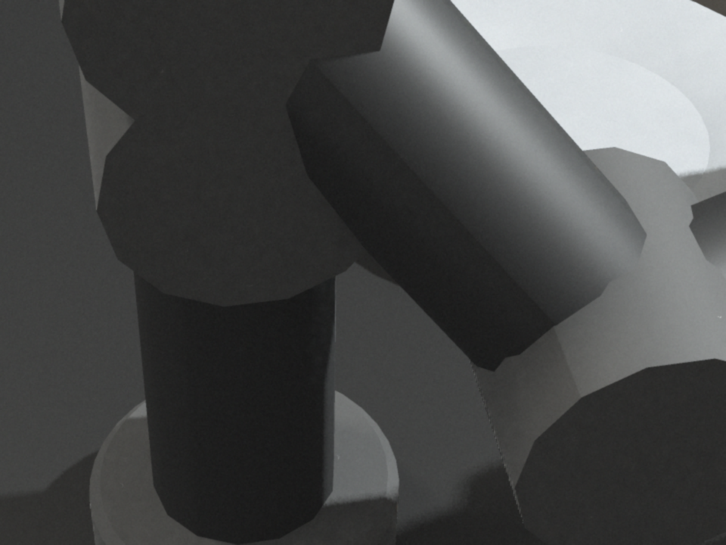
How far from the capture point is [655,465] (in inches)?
19.01

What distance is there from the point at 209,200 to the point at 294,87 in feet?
0.138

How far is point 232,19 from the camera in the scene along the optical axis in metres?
0.435

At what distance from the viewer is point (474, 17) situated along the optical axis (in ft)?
2.859

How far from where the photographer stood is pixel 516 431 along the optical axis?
479 millimetres

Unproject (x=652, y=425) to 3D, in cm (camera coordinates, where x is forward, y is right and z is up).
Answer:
(47.1, 7.8, -4.1)

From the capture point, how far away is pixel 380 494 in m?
0.611

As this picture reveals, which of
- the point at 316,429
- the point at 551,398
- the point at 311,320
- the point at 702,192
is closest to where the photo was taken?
the point at 551,398

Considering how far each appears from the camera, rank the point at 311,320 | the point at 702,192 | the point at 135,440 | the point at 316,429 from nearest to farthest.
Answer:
the point at 311,320 < the point at 316,429 < the point at 135,440 < the point at 702,192

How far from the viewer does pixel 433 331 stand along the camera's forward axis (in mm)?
721

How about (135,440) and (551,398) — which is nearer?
(551,398)

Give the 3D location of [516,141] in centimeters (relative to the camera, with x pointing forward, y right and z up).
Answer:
(46.8, 4.1, 3.5)

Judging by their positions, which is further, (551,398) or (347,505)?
(347,505)

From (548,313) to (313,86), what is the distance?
9.0cm

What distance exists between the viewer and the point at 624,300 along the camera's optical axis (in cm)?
47.3

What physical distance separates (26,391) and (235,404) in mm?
172

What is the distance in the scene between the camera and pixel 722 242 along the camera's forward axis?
0.500 m

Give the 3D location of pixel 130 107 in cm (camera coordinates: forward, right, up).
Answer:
(44.7, -5.9, 4.2)

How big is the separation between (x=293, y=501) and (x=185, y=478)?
0.037 metres

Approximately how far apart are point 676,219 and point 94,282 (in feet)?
1.018

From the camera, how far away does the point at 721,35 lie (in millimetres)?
860
